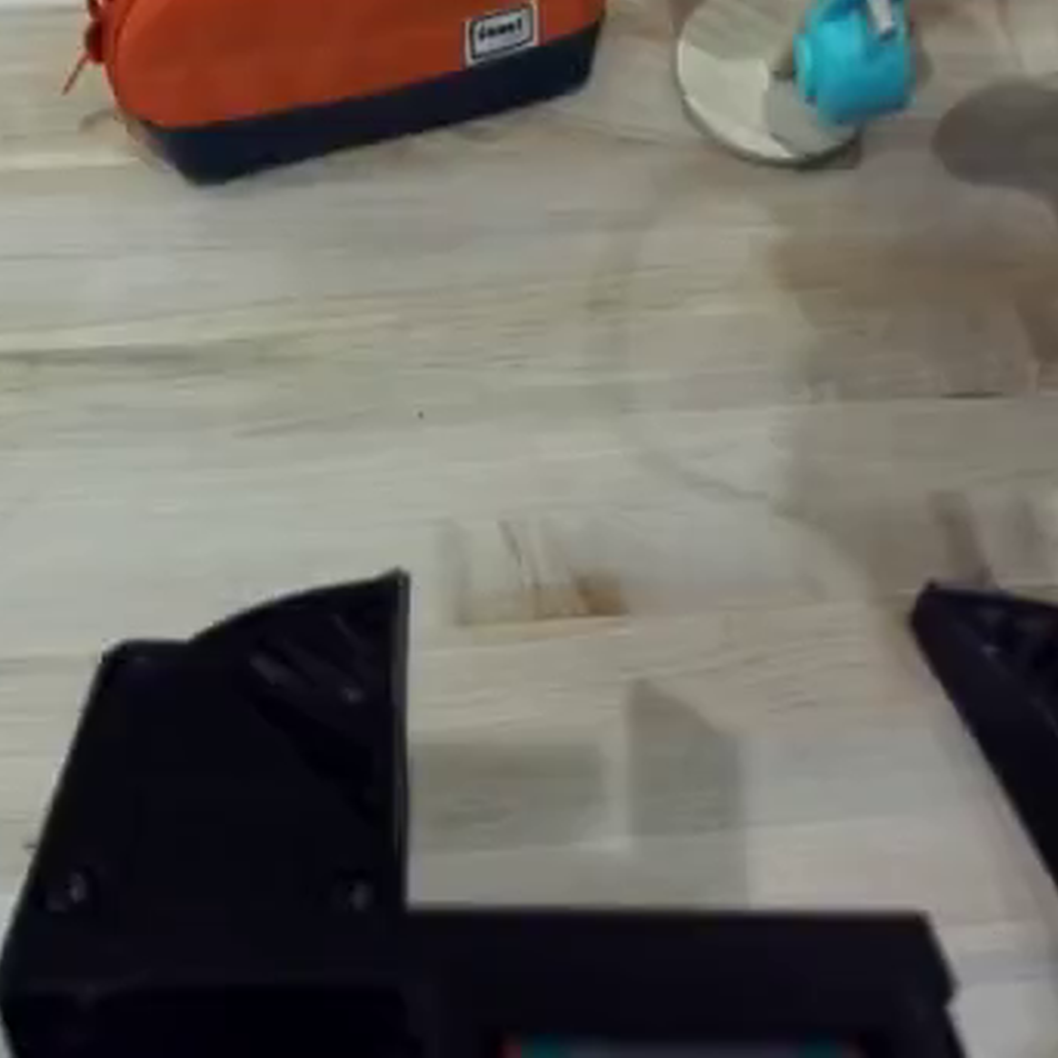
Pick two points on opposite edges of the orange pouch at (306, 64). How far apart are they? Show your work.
Actual span ≈ 22.9 cm
Endpoints: (106, 64), (590, 64)
Span in the image = 590 - 106 = 484 px
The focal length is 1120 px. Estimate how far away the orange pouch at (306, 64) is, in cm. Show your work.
Depth = focal length · actual span / span in the image = 1120 · 22.9 / 484 = 53.0 cm
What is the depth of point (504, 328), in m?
0.522
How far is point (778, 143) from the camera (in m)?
0.546
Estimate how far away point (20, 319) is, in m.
0.513
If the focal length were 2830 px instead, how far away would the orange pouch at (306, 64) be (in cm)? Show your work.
Depth = focal length · actual span / span in the image = 2830 · 22.9 / 484 = 133.9 cm
